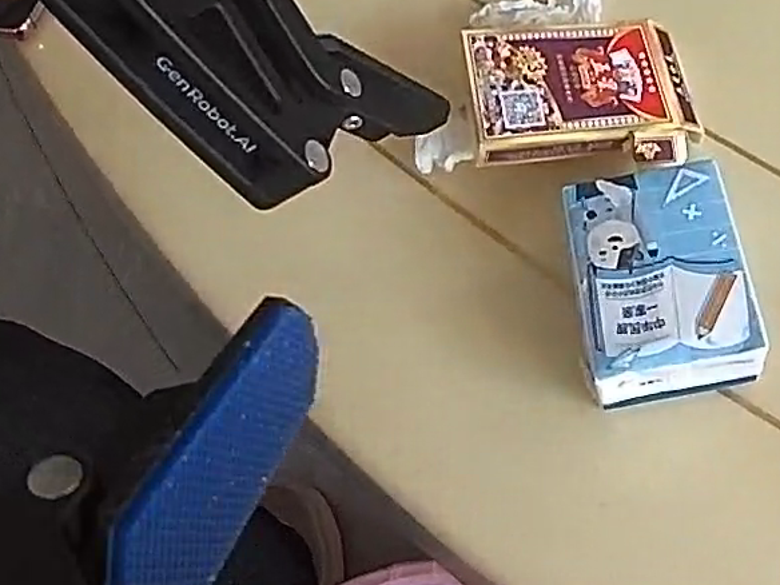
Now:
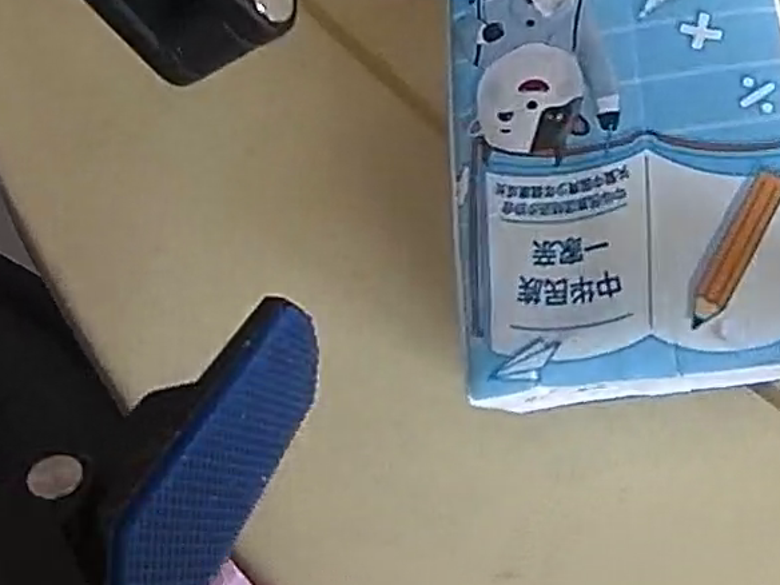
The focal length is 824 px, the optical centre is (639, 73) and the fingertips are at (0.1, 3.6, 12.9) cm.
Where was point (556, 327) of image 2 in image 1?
[636, 342]
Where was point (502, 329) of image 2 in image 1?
[610, 346]
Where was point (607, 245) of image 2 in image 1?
[656, 306]
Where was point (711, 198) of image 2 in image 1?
[702, 284]
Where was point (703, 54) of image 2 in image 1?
[693, 222]
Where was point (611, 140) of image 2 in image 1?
[653, 262]
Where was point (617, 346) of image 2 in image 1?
[664, 348]
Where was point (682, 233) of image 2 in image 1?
[689, 300]
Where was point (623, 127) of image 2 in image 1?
[659, 256]
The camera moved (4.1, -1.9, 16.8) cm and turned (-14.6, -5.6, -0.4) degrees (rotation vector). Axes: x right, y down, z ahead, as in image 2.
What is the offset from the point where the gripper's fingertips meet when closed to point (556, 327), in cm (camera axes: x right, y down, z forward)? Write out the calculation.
Same point in image 1: (636, 342)
Lens distortion: small
With the camera's turn undone = (636, 342) rotated by (14.6, 5.6, 0.4) degrees = (714, 124)
Shift in y = 124 - 327 = -203 px
Pixels from centre = 124 - 73 = 51 px
Depth = (focal length * move down - pixels from centre * move ahead) / shift = (824 * (-1.9) - 51 * 16.8) / (-203) = (-1565.6 - 856.8) / (-203) = -2422.4 / (-203) = 11.9 cm
Right of the camera = (x - centre x) * depth / focal length = (556 - 639) * 11.9 / 824 = -1.2 cm
Down from the camera = (y - centre y) * depth / focal length = (327 - 73) * 11.9 / 824 = 3.7 cm
Offset = (right, down, depth) - fingertips = (-1.2, 3.7, 11.9) - (0.1, 3.6, 12.9) = (-1.3, 0.1, -1.0) cm
Between the fingers? yes
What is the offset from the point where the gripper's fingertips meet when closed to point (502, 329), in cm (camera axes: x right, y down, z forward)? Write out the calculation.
Same point in image 1: (610, 346)
Lens distortion: small
With the camera's turn undone = (610, 346) rotated by (14.6, 5.6, 0.4) degrees = (689, 127)
Shift in y = 127 - 329 = -202 px
Pixels from centre = 127 - 73 = 54 px
Depth = (focal length * move down - pixels from centre * move ahead) / shift = (824 * (-1.9) - 54 * 16.8) / (-202) = (-1565.6 - 907.2) / (-202) = -2472.8 / (-202) = 12.2 cm
Right of the camera: about -2.1 cm
Down from the camera: about 4.0 cm
Offset = (right, down, depth) - fingertips = (-2.1, 4.0, 12.2) - (0.1, 3.6, 12.9) = (-2.2, 0.4, -0.7) cm
Between the fingers? maybe
